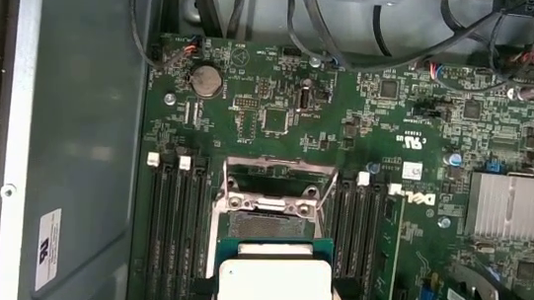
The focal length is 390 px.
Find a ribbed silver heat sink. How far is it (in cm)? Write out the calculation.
Location: (505, 204)
Opposite edges: (502, 239), (509, 175)
Span in pixels = sqrt((509 - 502)^2 + (239 - 175)^2) = 64 px
Real span ≈ 4.3 cm
Distance = focal length * real span / span in pixels = 390 * 4.3 / 64 = 26.2 cm
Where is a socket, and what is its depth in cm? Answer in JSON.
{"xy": [273, 198], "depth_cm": 26.5}
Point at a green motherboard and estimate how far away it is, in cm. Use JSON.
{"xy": [273, 113], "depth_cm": 26.9}
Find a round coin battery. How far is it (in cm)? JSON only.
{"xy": [207, 80], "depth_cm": 26.2}
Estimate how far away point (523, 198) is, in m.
0.260
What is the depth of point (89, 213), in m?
0.201
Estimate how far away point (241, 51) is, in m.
0.268
